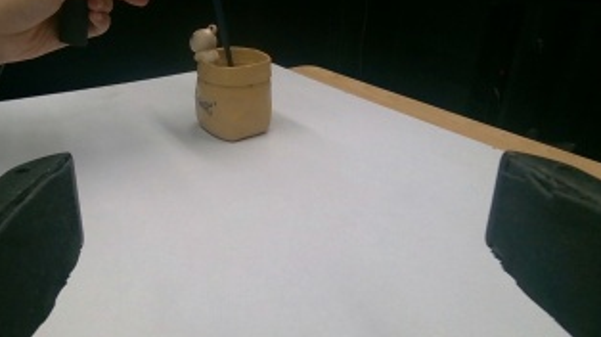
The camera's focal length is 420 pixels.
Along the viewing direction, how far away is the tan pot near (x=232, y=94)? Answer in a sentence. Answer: The z-distance from the camera to the tan pot near (x=232, y=94) is 393 millimetres.
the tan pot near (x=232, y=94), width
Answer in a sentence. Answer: From the image, the width of the tan pot near (x=232, y=94) is estimated at 74 millimetres.
